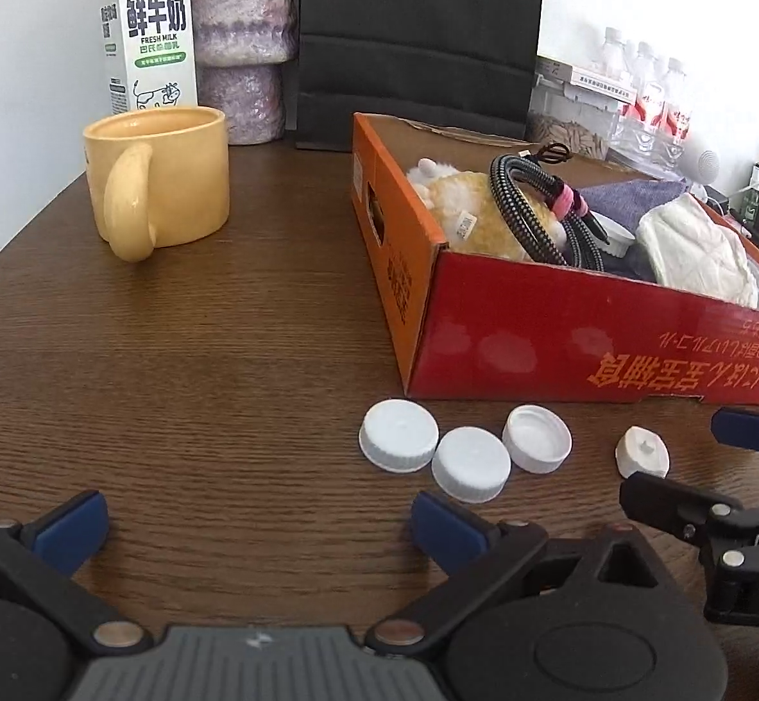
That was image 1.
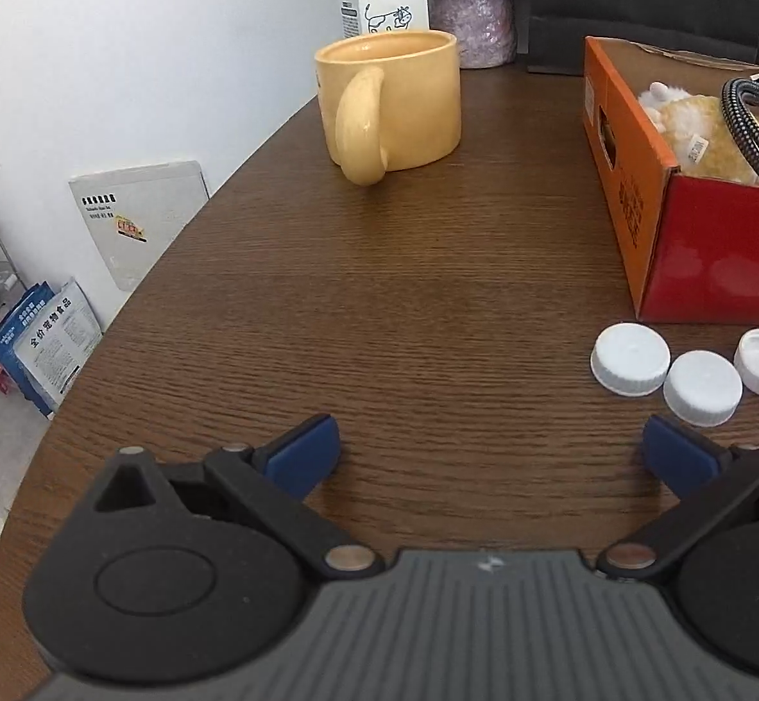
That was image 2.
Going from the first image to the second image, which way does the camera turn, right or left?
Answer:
left
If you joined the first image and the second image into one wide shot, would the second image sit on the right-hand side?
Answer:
no
